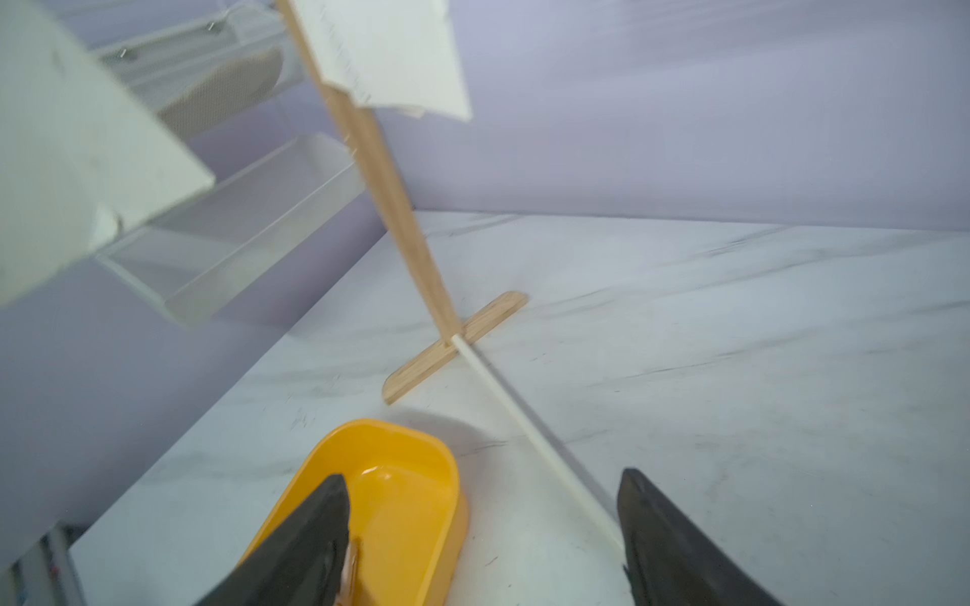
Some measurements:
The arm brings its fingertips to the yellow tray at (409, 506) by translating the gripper 0.069 m to the left, 0.227 m down and 0.145 m forward.
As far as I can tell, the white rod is 0.296 m from the camera.
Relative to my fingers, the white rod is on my right.
